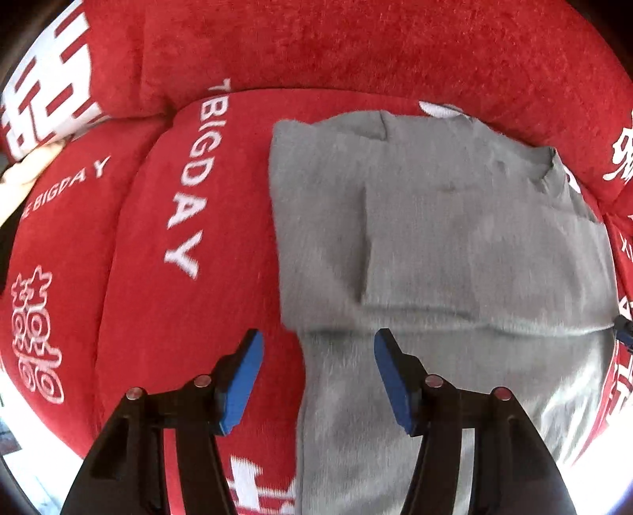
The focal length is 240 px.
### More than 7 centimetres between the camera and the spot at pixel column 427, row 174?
Yes

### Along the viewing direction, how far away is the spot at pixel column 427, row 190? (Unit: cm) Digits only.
16.0

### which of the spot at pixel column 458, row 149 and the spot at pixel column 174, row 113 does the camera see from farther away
spot at pixel column 174, row 113

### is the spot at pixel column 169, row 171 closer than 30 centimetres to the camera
Yes

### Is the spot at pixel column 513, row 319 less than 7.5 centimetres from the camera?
No

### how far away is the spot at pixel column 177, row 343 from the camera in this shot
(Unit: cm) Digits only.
14.8

